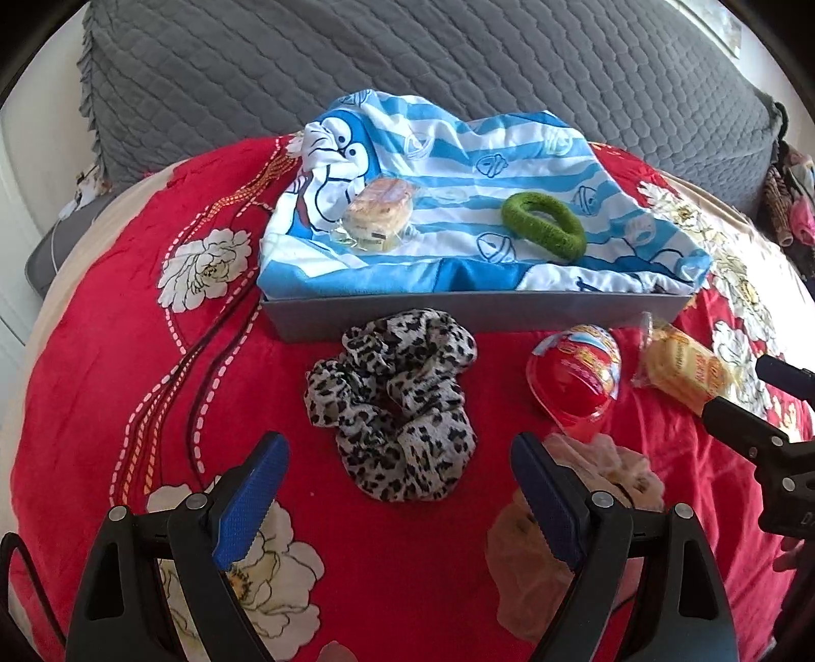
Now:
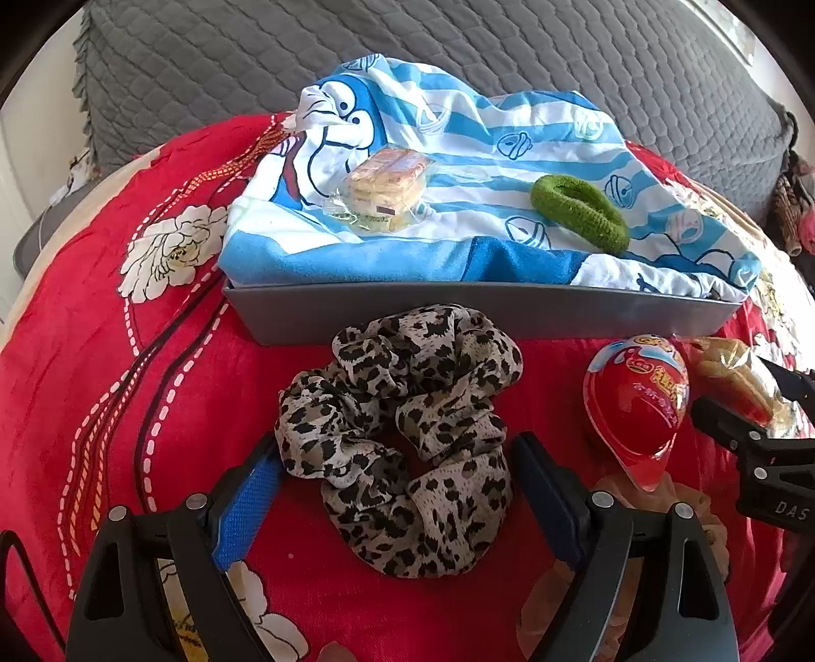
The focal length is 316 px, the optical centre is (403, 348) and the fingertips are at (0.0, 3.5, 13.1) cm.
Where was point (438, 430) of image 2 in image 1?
[415, 394]
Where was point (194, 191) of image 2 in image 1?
[216, 215]
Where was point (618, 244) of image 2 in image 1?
[573, 251]
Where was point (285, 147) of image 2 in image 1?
[297, 186]
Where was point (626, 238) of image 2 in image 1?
[582, 245]
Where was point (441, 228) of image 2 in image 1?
[424, 246]
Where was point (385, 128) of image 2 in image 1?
[378, 157]
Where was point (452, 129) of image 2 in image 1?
[436, 153]
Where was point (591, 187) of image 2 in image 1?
[556, 201]
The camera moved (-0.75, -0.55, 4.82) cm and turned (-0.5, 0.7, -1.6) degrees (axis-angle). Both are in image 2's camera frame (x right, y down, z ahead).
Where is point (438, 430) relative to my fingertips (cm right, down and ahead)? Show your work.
Match in image 1: (415, 394)
Lens distortion: small
Corrected for the turn = (415, 394) rotated by (0.5, -0.7, 1.6) degrees = (410, 391)
Shift in y = 391 - 430 = -39 px
Pixels from centre = 391 - 348 = 43 px
Depth = (focal length · move down - pixels from centre · move ahead) / shift = (316 · (-0.55) - 43 · 4.82) / (-39) = (-173.8 - 207.26) / (-39) = -381.06 / (-39) = 9.8 cm
Right of the camera = (x - centre x) · depth / focal length = (438 - 403) · 9.8 / 316 = 1.1 cm
Down from the camera = (y - centre y) · depth / focal length = (430 - 348) · 9.8 / 316 = 2.5 cm
Offset = (right, down, depth) - fingertips = (1.1, 2.5, 9.8) - (0.0, 3.5, 13.1) = (1.1, -1.0, -3.3) cm
Between the fingers? maybe
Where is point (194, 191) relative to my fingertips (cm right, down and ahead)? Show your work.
Match in image 1: (216, 215)
Lens distortion: too large to triangulate
Estimated depth ≈ 19.2 cm
Right of the camera ≈ -17.0 cm
Down from the camera ≈ -12.9 cm
Offset = (right, down, depth) - fingertips = (-17.0, -12.9, 19.2) - (0.0, 3.5, 13.1) = (-17.0, -16.4, 6.1) cm
Between the fingers? no
